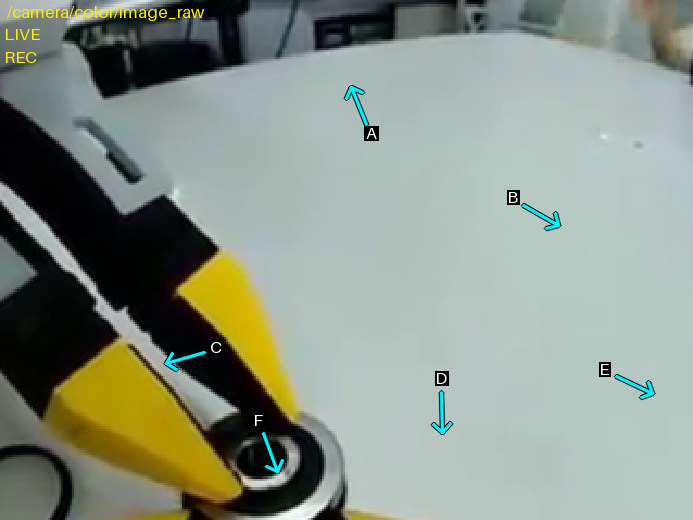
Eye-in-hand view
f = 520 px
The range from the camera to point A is 52.7cm.
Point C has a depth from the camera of 18.3cm.
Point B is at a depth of 27.6cm.
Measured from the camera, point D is 15.9cm away.
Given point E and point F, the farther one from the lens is point E.
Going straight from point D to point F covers 6.0cm.
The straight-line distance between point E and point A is 43.9cm.
